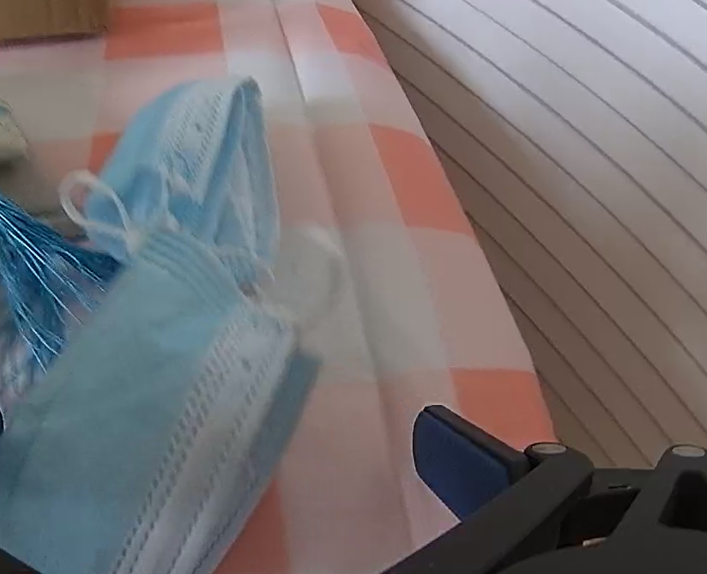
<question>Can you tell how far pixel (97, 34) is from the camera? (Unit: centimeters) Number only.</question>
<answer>27.0</answer>
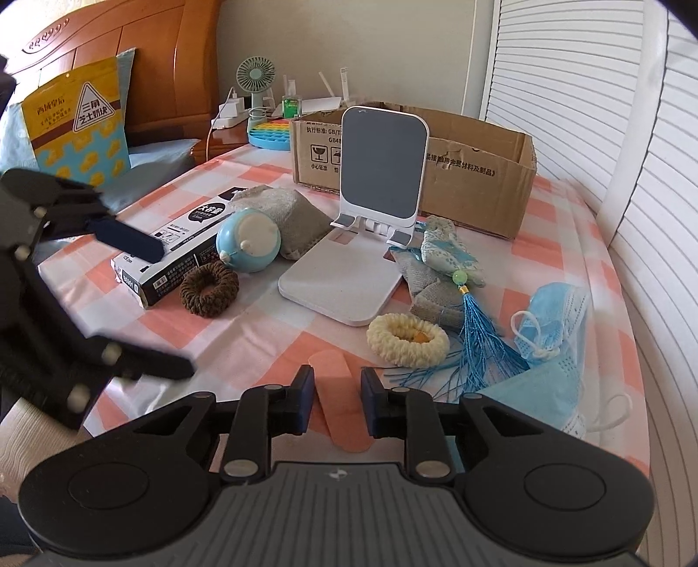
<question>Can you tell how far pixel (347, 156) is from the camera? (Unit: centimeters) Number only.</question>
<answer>22.5</answer>
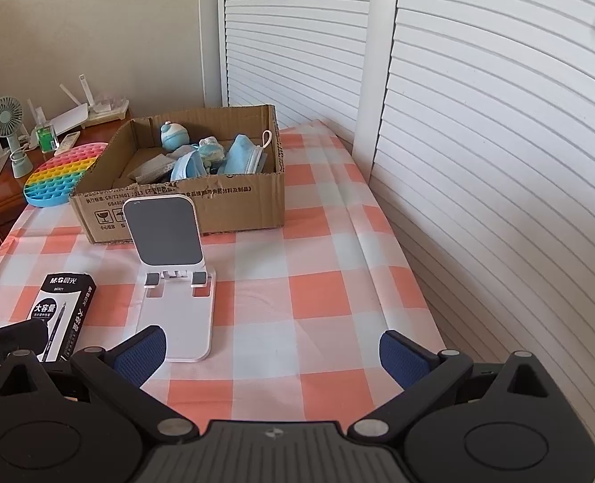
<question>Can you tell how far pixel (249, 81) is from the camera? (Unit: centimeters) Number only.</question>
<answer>88.2</answer>
